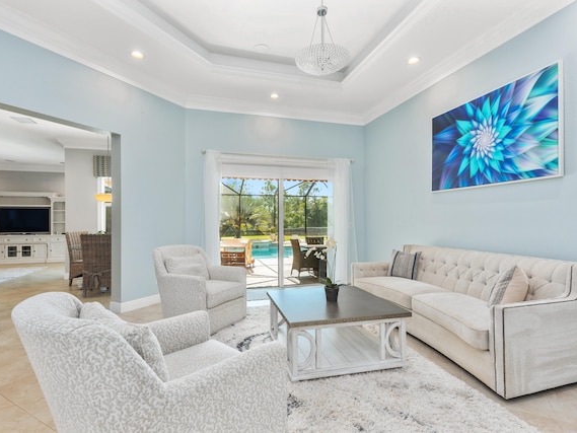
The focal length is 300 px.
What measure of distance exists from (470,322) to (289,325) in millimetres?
1245

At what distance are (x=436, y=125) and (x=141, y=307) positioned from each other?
443 centimetres

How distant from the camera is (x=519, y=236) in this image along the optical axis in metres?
2.82

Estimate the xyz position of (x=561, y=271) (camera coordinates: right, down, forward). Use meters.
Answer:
(1.96, 0.39, 2.19)

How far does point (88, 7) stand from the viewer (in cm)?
268

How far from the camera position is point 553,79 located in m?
2.52

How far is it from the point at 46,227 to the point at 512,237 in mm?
10585

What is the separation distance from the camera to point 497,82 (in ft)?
9.93

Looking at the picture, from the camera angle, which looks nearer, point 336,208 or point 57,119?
point 57,119

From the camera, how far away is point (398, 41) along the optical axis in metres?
3.19

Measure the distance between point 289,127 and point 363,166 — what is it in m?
1.50

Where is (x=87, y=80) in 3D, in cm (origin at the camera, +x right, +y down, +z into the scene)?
(-225, -152, 340)

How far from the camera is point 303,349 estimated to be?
248 centimetres

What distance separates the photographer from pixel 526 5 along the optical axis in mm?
2639

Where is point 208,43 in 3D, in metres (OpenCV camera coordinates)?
(-0.96, -2.08, 3.64)

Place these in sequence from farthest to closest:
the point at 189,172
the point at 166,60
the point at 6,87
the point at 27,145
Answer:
the point at 27,145, the point at 189,172, the point at 166,60, the point at 6,87

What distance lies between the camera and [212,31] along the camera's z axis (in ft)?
11.2

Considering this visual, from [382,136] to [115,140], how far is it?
388cm

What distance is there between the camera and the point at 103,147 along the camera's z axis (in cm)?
656

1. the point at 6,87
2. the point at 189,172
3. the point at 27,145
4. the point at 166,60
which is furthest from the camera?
the point at 27,145

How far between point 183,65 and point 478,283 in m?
4.02

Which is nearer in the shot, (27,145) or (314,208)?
(314,208)
